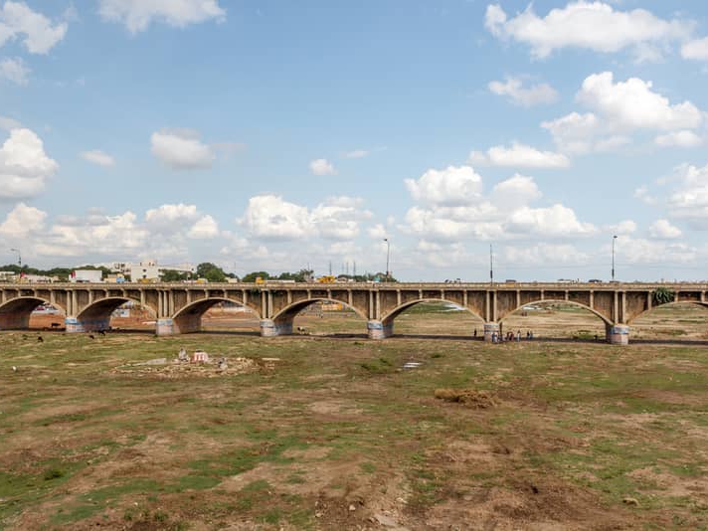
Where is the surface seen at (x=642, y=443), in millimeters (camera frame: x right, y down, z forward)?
(16804, 10407, 30822)

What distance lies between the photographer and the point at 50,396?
43756mm

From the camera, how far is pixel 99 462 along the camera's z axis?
26.6 meters

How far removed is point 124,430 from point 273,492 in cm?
1463

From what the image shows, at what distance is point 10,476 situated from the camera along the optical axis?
24.9 metres

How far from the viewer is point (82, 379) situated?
5329 centimetres

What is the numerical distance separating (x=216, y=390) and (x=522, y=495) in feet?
102

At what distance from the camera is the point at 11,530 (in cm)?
1866

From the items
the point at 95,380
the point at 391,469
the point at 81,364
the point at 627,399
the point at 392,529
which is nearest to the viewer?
the point at 392,529

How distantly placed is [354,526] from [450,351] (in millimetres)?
54154

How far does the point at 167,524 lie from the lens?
1938 centimetres

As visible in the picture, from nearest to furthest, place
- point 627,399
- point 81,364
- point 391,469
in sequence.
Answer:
point 391,469
point 627,399
point 81,364

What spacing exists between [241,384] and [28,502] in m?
29.4

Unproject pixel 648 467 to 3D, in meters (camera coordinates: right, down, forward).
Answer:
(14.71, 10.12, 26.44)

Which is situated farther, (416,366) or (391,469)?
(416,366)

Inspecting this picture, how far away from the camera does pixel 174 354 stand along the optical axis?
231ft

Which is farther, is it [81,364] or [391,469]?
[81,364]

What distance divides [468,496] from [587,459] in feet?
28.6

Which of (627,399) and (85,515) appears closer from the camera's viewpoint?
(85,515)

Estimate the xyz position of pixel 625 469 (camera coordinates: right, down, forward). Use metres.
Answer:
(13.40, 10.09, 26.11)

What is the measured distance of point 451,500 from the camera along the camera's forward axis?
73.3 ft

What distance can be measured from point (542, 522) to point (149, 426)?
24208mm

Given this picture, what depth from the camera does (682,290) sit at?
73.4 metres
